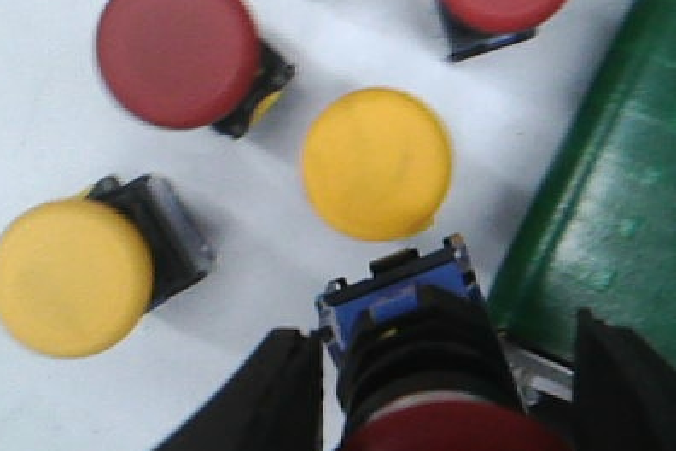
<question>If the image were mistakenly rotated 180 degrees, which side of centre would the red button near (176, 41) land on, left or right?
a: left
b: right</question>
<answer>b</answer>
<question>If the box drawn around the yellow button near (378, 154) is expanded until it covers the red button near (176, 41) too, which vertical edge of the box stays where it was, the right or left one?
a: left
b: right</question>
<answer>b</answer>
